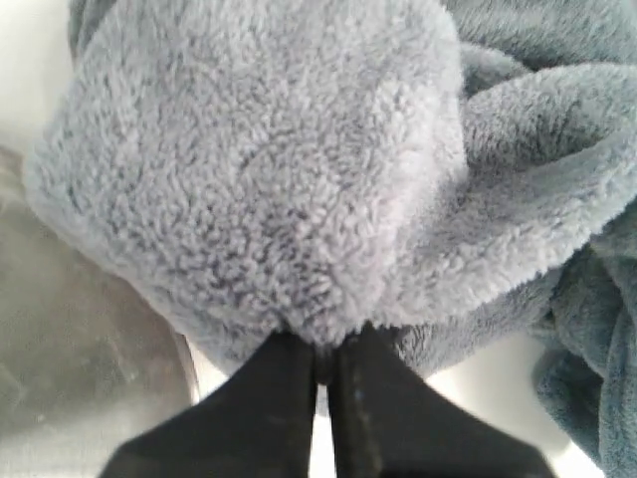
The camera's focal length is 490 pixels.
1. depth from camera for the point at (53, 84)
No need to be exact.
21cm
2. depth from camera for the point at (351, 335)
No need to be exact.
9cm
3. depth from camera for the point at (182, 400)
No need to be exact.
20cm
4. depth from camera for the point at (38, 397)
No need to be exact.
19cm
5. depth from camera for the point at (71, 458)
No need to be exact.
19cm
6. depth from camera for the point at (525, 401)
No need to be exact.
25cm
